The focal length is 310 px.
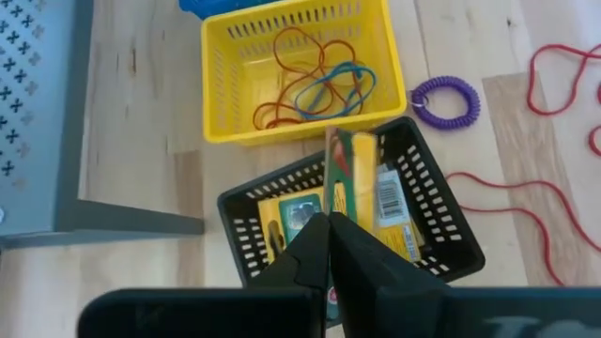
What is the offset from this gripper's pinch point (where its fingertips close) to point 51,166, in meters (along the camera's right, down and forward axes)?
(-0.125, -0.021, 0.028)

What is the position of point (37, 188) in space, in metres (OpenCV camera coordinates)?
(-0.120, 0.007, 0.137)

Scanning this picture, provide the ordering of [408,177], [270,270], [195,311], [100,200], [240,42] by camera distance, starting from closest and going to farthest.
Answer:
[195,311]
[270,270]
[408,177]
[240,42]
[100,200]

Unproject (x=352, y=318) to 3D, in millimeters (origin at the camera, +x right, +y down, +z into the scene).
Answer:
(12, 36, 75)

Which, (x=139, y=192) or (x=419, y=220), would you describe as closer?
(x=419, y=220)

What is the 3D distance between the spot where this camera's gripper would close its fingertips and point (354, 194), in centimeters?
1.6

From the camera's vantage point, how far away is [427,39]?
282 millimetres

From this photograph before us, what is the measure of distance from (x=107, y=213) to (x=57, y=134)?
4.9 centimetres

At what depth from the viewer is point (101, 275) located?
288 mm

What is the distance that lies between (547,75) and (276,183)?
24.9 centimetres

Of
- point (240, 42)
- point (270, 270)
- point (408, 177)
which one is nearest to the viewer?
point (270, 270)

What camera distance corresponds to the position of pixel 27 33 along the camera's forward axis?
0.16 meters

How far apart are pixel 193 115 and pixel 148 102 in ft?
0.18

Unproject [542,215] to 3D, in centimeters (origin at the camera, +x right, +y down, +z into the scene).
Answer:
(19.0, 3.4, 23.8)

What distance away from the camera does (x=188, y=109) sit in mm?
310

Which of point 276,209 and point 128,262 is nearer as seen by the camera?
point 276,209

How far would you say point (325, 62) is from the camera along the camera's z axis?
28.9 centimetres

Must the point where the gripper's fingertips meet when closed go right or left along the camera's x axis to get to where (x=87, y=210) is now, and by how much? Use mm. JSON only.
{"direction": "left", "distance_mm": 120}

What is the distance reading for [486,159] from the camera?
25.3 centimetres

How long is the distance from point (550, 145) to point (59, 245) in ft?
1.51

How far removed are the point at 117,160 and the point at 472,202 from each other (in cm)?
33.8

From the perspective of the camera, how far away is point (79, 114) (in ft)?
0.50

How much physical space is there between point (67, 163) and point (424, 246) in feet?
0.77

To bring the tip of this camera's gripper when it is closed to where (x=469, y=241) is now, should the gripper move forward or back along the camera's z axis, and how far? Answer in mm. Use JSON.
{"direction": "forward", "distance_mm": 84}

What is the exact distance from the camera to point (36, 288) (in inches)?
11.69

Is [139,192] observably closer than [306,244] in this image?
No

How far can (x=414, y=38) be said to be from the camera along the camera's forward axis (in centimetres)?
28.5
